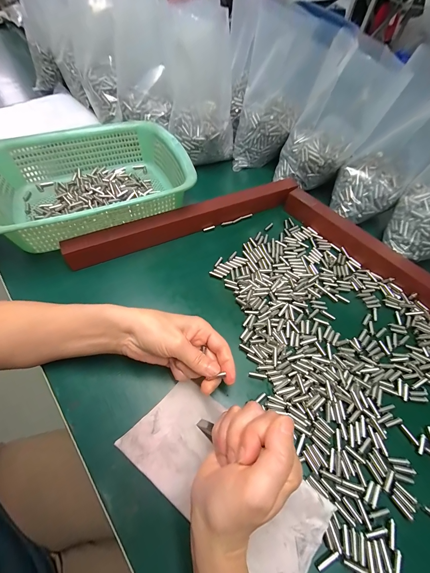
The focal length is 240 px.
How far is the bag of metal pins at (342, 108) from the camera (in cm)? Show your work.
Endpoints: (378, 41), (304, 189)
Physical size: about 28.6 cm
Size in the image = sqrt((378 - 304)^2 + (189 - 41)^2) = 165 px
Depth = focal length * physical size / size in the image = 240 * 28.6 / 165 = 41.6 cm
